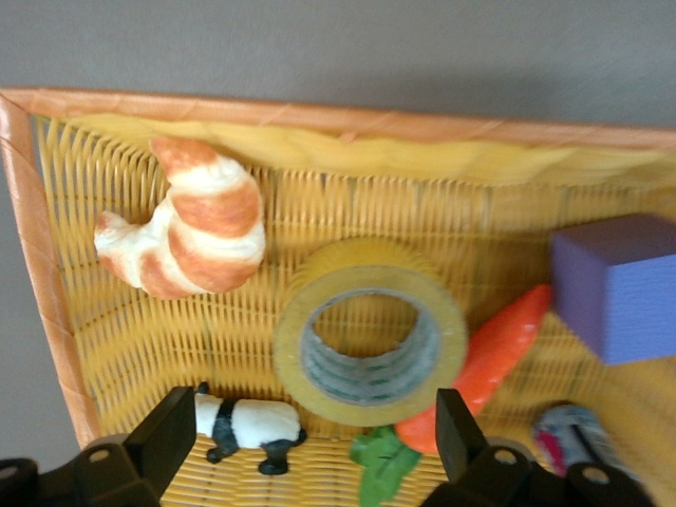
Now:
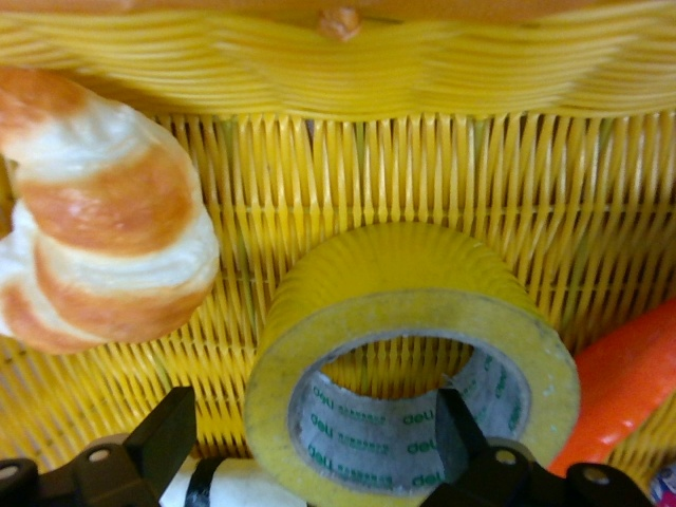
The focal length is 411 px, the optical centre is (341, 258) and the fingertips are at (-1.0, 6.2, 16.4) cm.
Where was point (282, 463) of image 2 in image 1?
[292, 375]
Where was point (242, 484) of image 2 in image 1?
[255, 411]
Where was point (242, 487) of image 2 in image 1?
[255, 413]
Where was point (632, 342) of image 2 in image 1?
[505, 318]
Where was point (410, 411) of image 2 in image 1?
[373, 364]
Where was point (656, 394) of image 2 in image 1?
[519, 348]
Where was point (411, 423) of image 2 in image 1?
[373, 370]
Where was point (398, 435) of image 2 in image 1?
[364, 376]
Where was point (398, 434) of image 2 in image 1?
[364, 376]
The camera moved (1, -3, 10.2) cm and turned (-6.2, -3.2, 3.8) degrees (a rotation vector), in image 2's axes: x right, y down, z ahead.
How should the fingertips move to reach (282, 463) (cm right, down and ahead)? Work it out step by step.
In image 1: (292, 375)
Lens distortion: small
With the camera's turn undone = (292, 375) rotated by (6.2, 3.2, -3.8) degrees = (322, 330)
Parallax in y = 330 - 463 = -133 px
Pixels from centre = 330 - 258 = 72 px
Depth = (focal length · move down - pixels from centre · move ahead) / parallax = (411 · (-3) - 72 · 10.2) / (-133) = (-1233 - 734.4) / (-133) = -1967.4 / (-133) = 14.8 cm
Right of the camera = (x - centre x) · depth / focal length = (282 - 341) · 14.8 / 411 = -2.1 cm
Down from the camera = (y - centre y) · depth / focal length = (463 - 258) · 14.8 / 411 = 7.4 cm
From the fingertips = (right, down, depth) - fingertips = (-2.1, 7.4, 14.8) - (-1.0, 6.2, 16.4) = (-1.1, 1.2, -1.6) cm
Between the fingers? maybe
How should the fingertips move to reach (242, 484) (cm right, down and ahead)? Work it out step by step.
In image 1: (255, 411)
Lens distortion: small
With the camera's turn undone = (255, 411) rotated by (6.2, 3.2, -3.8) degrees = (290, 365)
Parallax in y = 365 - 484 = -119 px
Pixels from centre = 365 - 258 = 107 px
Depth = (focal length · move down - pixels from centre · move ahead) / parallax = (411 · (-3) - 107 · 10.2) / (-119) = (-1233 - 1091.4) / (-119) = -2324.4 / (-119) = 19.5 cm
Right of the camera ≈ -4.8 cm
Down from the camera ≈ 10.9 cm
From the fingertips = (right, down, depth) - fingertips = (-4.8, 10.9, 19.5) - (-1.0, 6.2, 16.4) = (-3.8, 4.7, 3.1) cm
Between the fingers? no
